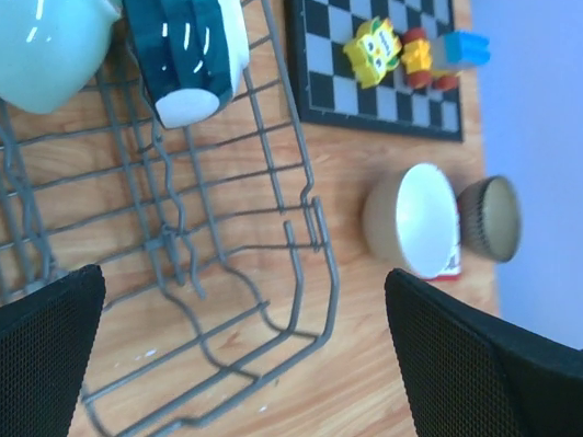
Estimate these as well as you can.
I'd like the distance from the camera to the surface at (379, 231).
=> 0.479 m
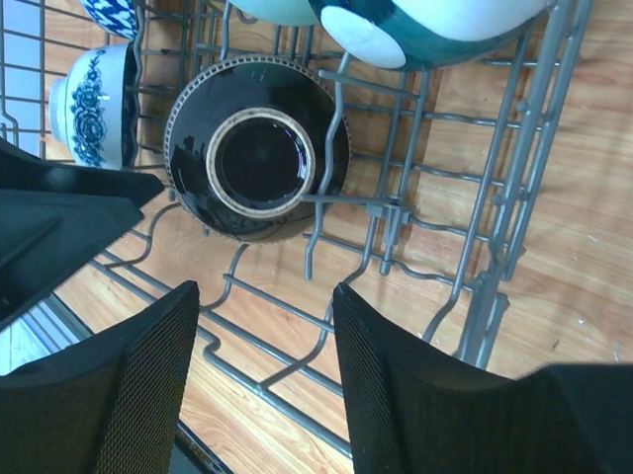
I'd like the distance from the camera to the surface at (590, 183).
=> 0.206 m
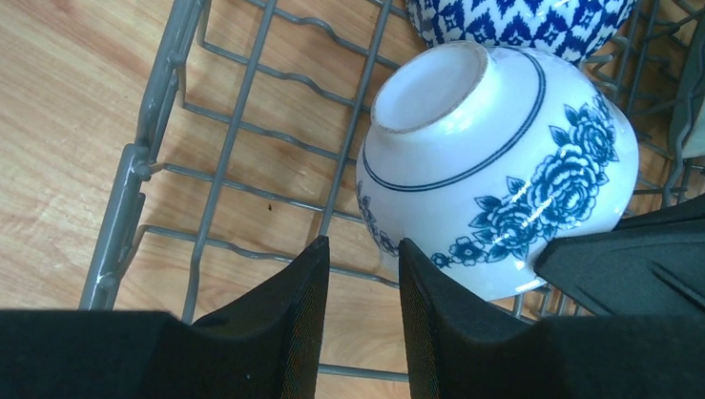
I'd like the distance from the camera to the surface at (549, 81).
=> 0.134 m
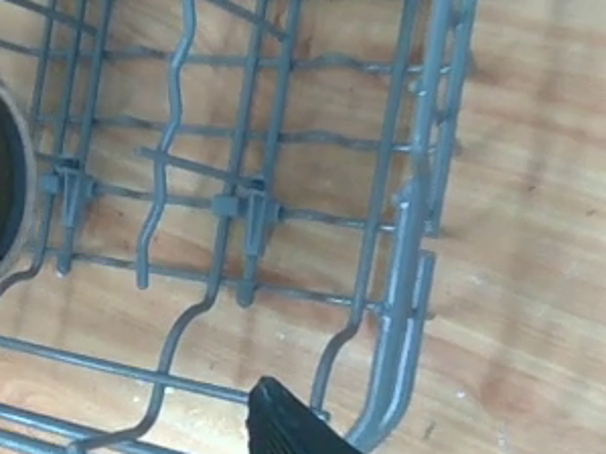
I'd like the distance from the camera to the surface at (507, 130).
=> 0.326 m
